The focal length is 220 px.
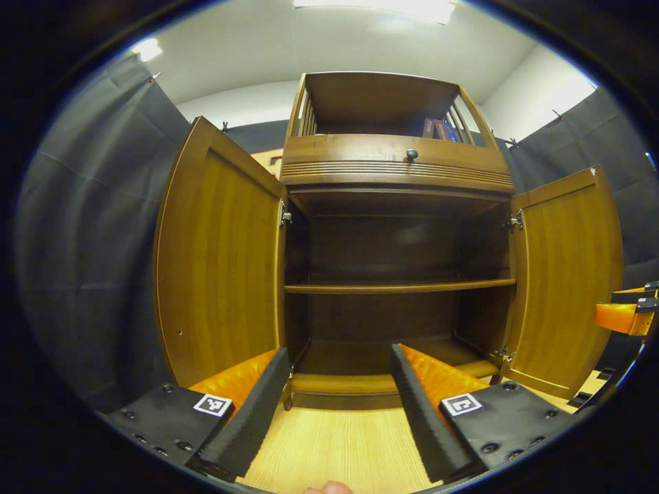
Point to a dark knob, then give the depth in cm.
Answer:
(411, 154), 40.9 cm

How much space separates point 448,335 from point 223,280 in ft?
2.699

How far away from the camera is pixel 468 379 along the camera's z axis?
0.078 meters

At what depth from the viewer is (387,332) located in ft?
2.419

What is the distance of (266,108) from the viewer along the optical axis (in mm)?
1210

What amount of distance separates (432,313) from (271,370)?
775 millimetres

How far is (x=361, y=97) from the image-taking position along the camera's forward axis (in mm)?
691

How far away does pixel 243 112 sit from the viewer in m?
1.256

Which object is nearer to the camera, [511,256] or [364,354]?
[511,256]

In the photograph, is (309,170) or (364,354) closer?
(309,170)

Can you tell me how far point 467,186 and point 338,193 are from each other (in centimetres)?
29.5

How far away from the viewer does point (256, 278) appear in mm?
343

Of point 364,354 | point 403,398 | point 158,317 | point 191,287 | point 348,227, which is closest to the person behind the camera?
point 403,398

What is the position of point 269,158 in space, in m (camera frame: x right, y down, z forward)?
(-0.301, -0.500, 0.982)

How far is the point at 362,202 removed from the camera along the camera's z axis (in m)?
0.558

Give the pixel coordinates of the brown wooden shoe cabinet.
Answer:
[393,174]

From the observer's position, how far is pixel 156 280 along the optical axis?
0.484 ft

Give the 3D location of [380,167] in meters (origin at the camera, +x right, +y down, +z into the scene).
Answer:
(0.107, -0.193, 0.432)

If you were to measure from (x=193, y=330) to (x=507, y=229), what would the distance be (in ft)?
2.137
